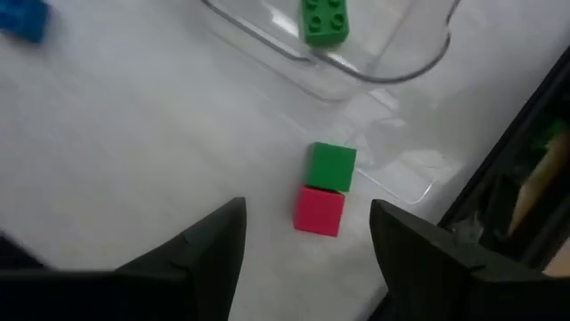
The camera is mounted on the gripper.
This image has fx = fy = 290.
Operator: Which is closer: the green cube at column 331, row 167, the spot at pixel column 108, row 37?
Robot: the green cube at column 331, row 167
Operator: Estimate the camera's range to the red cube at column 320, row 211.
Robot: about 19.9 centimeters
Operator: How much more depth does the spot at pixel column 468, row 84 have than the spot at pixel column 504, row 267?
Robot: about 16.6 centimeters
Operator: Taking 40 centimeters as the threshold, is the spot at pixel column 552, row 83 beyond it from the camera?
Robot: no
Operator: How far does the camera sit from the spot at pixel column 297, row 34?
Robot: about 22.2 centimeters
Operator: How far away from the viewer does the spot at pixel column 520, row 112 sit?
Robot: about 22.2 centimeters
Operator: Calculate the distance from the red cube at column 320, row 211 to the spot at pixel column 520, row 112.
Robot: about 17.6 centimeters
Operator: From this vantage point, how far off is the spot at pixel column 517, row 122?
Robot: about 22.0 centimeters
